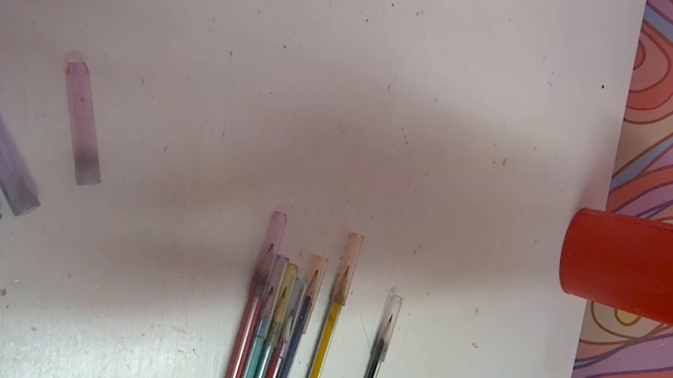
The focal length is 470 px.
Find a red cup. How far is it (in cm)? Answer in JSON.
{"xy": [660, 271], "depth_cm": 48.6}
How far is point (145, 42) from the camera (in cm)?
21.1
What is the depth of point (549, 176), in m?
0.50
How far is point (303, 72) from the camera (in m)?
0.27
